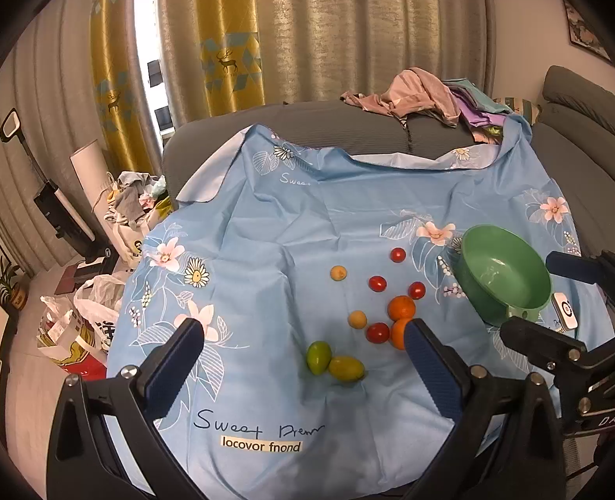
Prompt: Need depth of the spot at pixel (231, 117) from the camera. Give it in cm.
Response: 62.6 cm

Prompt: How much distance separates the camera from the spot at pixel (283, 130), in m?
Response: 0.602 m

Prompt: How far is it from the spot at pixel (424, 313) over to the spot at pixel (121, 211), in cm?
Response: 78.6 cm

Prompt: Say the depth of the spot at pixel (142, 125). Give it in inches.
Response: 29.3 in

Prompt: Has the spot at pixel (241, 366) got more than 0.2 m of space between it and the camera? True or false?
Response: true

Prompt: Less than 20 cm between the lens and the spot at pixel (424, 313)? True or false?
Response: false

